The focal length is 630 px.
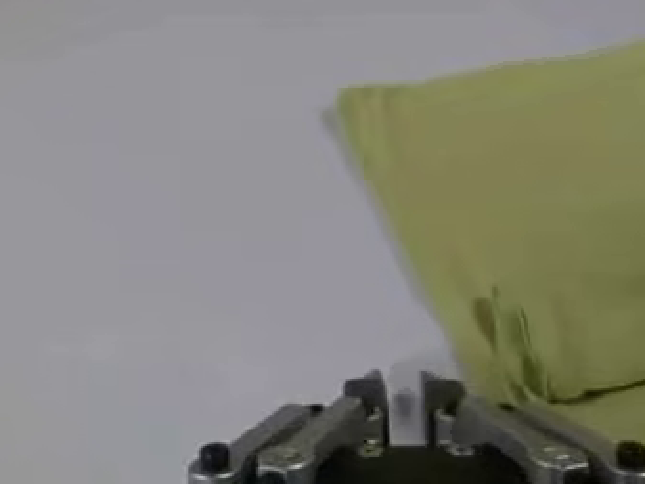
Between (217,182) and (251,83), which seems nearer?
(217,182)

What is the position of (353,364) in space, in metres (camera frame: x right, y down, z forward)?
(0.013, 0.049, 0.252)

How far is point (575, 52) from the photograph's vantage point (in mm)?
414

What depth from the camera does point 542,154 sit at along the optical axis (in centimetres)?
32.5

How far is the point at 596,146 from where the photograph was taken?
32.2 cm

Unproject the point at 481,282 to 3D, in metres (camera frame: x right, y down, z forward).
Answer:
(0.068, 0.017, 0.267)

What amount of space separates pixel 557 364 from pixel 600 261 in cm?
6.0

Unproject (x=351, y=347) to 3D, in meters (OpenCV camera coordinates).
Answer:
(0.012, 0.043, 0.259)

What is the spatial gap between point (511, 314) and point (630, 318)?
0.046 m

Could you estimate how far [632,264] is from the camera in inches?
10.20

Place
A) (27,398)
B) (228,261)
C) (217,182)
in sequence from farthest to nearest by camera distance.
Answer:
1. (217,182)
2. (228,261)
3. (27,398)

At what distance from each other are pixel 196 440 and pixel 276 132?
0.201 metres

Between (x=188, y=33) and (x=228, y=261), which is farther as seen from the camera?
(x=188, y=33)

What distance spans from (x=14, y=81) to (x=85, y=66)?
0.050 metres

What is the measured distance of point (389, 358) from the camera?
0.827 ft

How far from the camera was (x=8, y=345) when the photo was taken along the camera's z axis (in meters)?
0.280

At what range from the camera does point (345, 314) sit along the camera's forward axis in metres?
0.272

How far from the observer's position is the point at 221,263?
304mm

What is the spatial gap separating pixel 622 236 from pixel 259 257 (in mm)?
167

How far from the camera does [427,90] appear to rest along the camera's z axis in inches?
15.12

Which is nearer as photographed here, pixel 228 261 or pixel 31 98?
pixel 228 261

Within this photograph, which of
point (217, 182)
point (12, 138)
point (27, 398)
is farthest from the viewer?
point (12, 138)

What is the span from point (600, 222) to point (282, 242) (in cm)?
14.9
